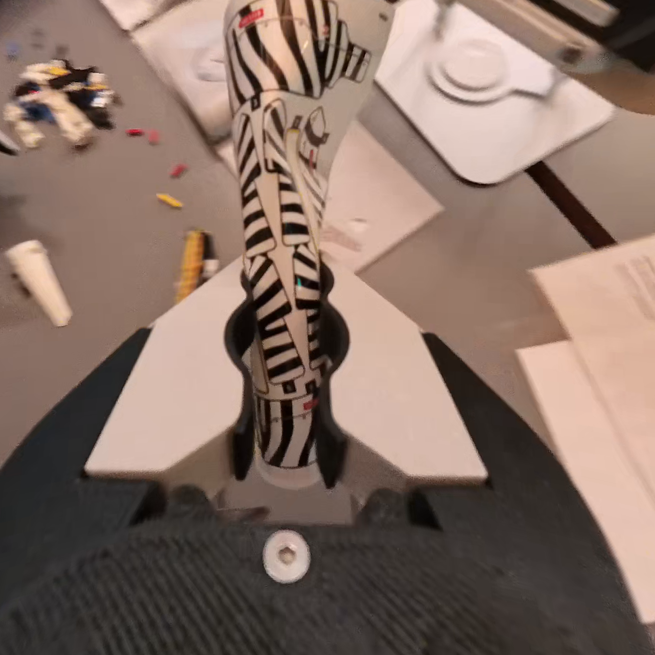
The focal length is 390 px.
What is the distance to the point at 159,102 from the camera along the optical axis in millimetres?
367

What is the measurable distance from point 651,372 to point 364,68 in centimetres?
32.9

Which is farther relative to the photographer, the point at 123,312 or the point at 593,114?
the point at 593,114

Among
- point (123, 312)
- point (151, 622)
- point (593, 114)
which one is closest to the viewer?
point (151, 622)

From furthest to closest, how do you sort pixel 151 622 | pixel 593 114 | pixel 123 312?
pixel 593 114 > pixel 123 312 > pixel 151 622

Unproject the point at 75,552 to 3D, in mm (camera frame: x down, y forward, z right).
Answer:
(31, 54, -35)

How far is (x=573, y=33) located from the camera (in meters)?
0.212

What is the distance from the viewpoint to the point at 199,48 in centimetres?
36.9

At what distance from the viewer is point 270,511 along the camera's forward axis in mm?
295

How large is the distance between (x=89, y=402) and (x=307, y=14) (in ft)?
0.361

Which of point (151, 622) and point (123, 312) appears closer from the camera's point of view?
point (151, 622)

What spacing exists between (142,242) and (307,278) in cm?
28.4

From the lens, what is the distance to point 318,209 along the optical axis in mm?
116

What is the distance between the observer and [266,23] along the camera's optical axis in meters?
0.096

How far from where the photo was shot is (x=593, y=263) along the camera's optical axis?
1.116 feet

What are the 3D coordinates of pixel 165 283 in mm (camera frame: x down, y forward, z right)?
(-40, 328, -147)

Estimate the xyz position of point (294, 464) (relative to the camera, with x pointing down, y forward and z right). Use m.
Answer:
(0.042, 0.127, -0.012)

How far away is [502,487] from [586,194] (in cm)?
37.6

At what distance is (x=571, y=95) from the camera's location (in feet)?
1.216

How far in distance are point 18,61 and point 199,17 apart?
0.696 ft

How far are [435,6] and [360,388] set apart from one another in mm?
485

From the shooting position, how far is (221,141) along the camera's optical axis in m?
0.354
